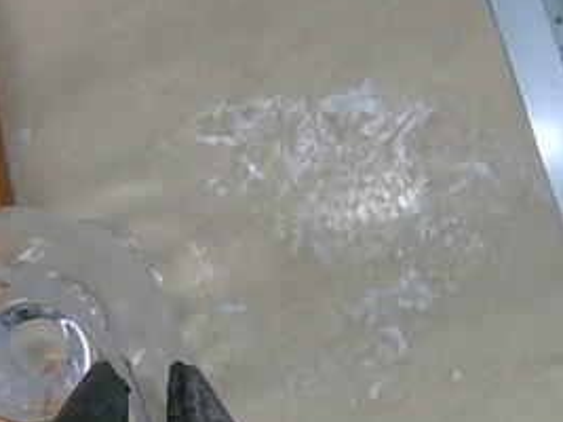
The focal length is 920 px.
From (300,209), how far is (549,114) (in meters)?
0.10

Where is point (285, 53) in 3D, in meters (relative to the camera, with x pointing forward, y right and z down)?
(0.363, 0.000, -0.061)

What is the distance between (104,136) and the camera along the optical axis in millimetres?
362

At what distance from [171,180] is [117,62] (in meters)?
0.05

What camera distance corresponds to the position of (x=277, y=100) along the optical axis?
0.36 meters

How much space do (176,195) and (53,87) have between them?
6.6 cm

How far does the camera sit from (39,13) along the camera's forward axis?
14.31 inches

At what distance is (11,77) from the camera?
362 mm

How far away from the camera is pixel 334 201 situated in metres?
0.36

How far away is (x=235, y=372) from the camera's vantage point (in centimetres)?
35.9

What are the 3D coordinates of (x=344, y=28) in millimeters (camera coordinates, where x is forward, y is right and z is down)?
(363, 23, -71)

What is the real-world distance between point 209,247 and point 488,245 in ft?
0.35

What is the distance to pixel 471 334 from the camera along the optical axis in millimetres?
359

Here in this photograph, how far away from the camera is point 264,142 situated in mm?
362

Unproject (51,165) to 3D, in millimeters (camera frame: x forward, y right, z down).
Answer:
(361, -93, -18)

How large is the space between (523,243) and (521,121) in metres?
0.05

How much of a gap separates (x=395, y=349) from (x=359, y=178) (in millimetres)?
67

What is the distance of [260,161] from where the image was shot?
36.2 centimetres
